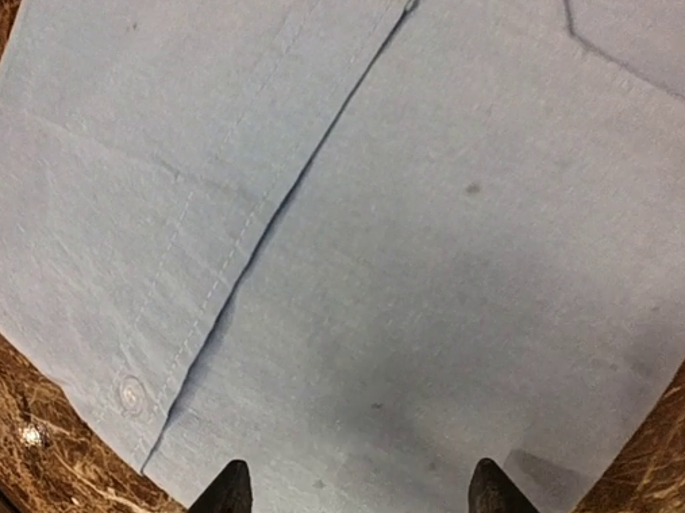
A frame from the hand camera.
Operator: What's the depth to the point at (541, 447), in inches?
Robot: approx. 4.5 in
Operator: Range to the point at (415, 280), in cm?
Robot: approx. 12.2 cm
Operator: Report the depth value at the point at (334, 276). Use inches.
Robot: approx. 5.1 in
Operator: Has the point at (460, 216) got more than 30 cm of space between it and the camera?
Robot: no
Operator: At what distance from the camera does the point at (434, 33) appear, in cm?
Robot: approx. 11.8 cm
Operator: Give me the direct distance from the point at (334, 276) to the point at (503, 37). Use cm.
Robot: approx. 8.2 cm
